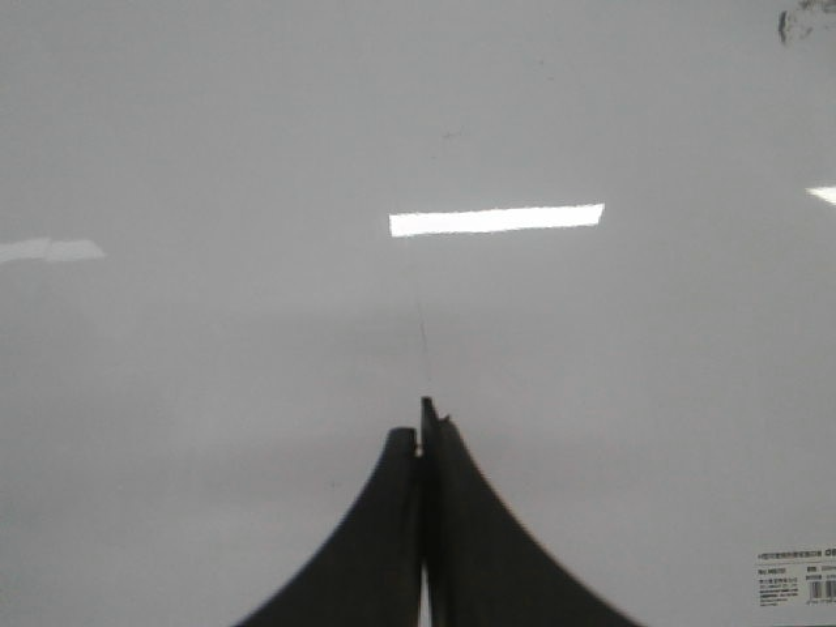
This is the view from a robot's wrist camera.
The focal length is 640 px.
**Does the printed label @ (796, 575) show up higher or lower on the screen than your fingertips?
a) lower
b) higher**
a

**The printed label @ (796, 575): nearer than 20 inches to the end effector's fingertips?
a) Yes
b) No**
a

